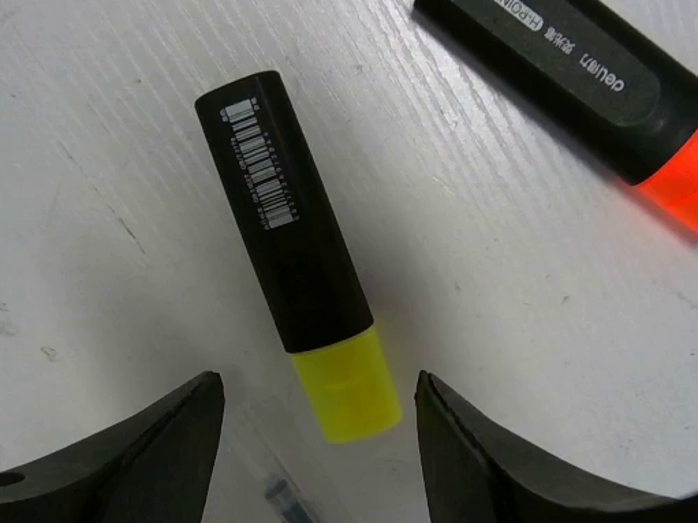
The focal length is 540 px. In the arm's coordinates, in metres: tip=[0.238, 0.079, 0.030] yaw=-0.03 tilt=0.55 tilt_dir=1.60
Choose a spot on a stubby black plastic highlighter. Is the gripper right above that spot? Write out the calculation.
Stubby black plastic highlighter: at (663, 130)
Going straight down, the gripper lands at: (319, 377)
Offset right in the picture ~ 0.083 m
Offset up in the picture ~ 0.069 m
Picture right, in the arm's axes = (cos(yaw), sin(yaw)) = (cos(-0.03), sin(-0.03)) = (1.000, -0.030)
Picture up, in the arm's axes = (-sin(yaw), cos(yaw)) = (0.030, 1.000)
Move = offset right * picture right + offset up * picture up = 0.083 * (1.000, -0.030) + 0.069 * (0.030, 1.000) = (0.085, 0.067) m
Goal = tip + move = (0.238, 0.079) + (0.085, 0.067) = (0.323, 0.146) m
Length of the move = sqrt(0.085**2 + 0.067**2) = 0.108 m
Lined up (within 0.02 m)? 0.108 >= 0.02, so no
